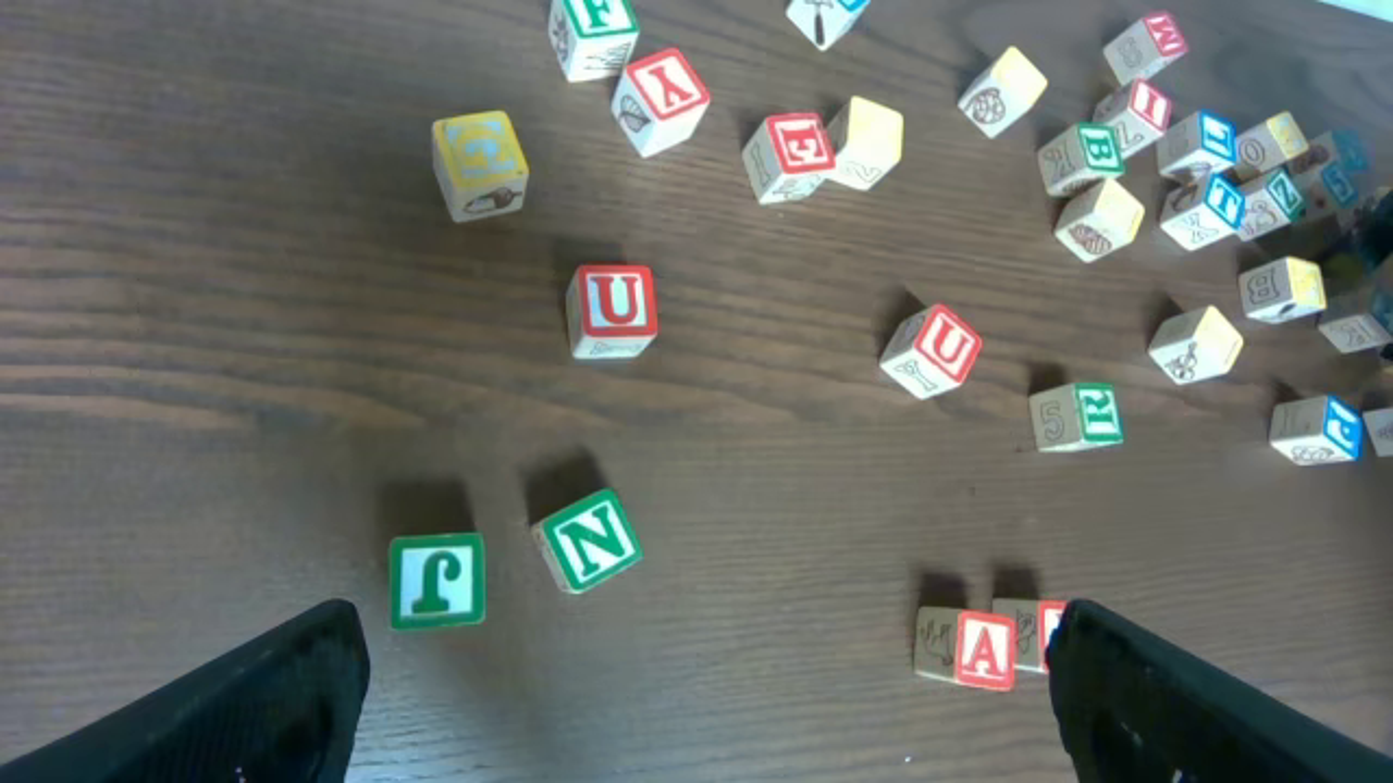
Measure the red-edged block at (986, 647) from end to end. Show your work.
Physical span ≈ 3.2 cm
Endpoints: (982, 689), (990, 613)
Span in pixels = √((990 - 982)² + (689 - 613)²) = 76 px
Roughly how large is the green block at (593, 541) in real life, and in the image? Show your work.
Physical span ≈ 3.1 cm
Endpoints: (550, 563), (628, 524)
Span in pixels = √((628 - 550)² + (563 - 524)²) = 87 px
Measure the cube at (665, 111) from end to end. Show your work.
Physical span ≈ 4.0 cm
Endpoints: (640, 61), (681, 143)
Span in pixels = √((681 - 640)² + (143 - 61)²) = 92 px
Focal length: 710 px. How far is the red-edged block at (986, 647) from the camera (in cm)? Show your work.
Depth = focal length × physical span / span in pixels = 710 × 3.2 / 76 = 29.9 cm
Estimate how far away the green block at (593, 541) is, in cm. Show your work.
Depth = focal length × physical span / span in pixels = 710 × 3.1 / 87 = 25.3 cm
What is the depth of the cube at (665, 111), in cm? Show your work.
Depth = focal length × physical span / span in pixels = 710 × 4.0 / 92 = 30.9 cm
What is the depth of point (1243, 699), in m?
0.067
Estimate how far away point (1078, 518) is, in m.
0.371
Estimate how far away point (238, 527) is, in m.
0.247
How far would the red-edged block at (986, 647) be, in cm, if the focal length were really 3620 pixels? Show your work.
Depth = focal length × physical span / span in pixels = 3620 × 3.2 / 76 = 152.4 cm
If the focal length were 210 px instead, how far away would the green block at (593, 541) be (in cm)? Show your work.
Depth = focal length × physical span / span in pixels = 210 × 3.1 / 87 = 7.5 cm
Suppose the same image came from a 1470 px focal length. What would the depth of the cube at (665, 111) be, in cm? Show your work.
Depth = focal length × physical span / span in pixels = 1470 × 4.0 / 92 = 63.9 cm
